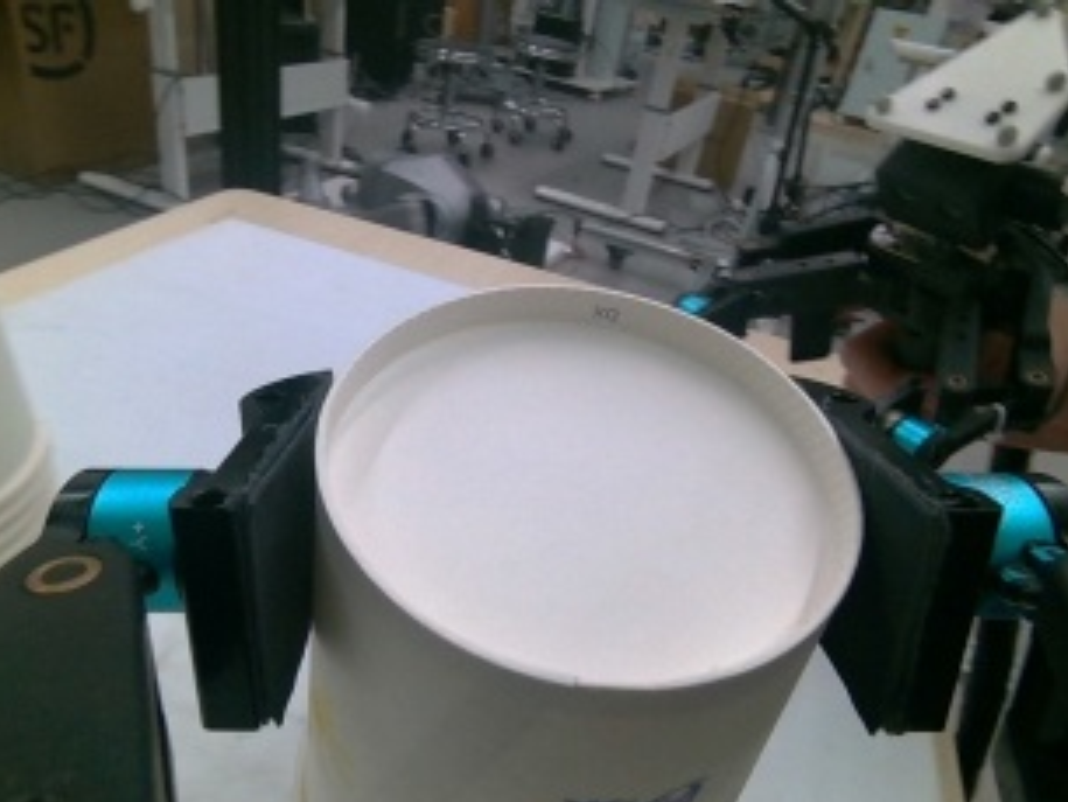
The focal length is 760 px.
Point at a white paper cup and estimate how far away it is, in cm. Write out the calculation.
Pixel: (590, 534)
Opposite edges: (320, 563), (852, 563)
Apparent size = 852 − 320 = 532 px
Real size ≈ 5.6 cm
Distance = focal length × real size / apparent size = 760 × 5.6 / 532 = 8.0 cm
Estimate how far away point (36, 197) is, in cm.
220.0
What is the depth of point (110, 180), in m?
2.301
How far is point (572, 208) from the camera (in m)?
2.730
